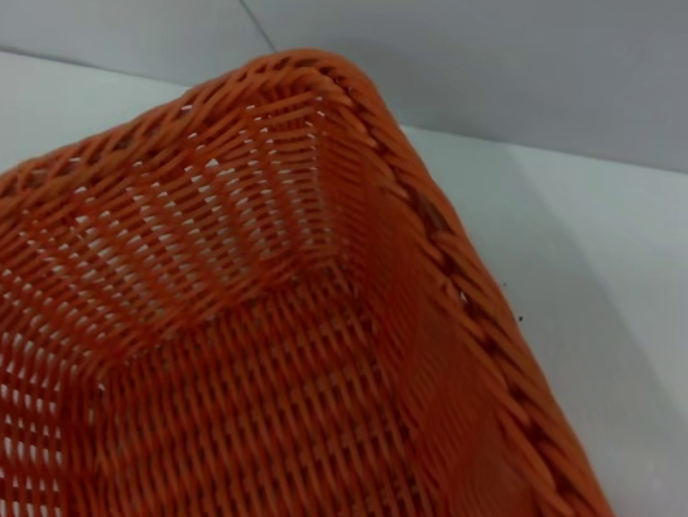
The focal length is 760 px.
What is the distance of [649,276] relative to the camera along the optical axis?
0.308 meters

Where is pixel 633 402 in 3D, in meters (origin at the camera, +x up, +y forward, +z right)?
(-0.054, 0.288, 0.108)

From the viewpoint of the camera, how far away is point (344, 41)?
0.336m

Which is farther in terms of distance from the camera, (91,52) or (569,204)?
(91,52)

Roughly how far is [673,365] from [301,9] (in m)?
0.209

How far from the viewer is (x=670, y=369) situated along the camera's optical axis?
0.289 meters

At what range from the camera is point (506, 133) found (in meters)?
0.349

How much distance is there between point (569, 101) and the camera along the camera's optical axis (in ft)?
0.996

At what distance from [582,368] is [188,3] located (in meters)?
0.245

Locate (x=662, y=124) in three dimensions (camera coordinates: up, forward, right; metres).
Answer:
(0.051, 0.291, 0.121)

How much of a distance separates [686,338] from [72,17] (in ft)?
1.191

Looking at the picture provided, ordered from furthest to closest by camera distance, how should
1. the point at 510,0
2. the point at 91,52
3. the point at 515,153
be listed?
the point at 91,52 > the point at 515,153 > the point at 510,0

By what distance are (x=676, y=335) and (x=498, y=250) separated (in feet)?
0.264

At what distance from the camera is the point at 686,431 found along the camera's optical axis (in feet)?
0.910

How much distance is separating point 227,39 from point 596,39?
19.2 cm

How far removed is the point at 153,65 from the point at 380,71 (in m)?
0.170

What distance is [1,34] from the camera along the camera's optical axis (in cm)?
51.4

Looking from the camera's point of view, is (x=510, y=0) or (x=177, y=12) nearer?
(x=510, y=0)

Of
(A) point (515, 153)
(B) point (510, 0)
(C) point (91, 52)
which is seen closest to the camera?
(B) point (510, 0)

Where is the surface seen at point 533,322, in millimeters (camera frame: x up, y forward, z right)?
(-27, 317, 79)

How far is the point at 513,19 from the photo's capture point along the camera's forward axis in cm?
27.3

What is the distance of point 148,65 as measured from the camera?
0.456m

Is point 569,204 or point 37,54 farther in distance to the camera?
point 37,54
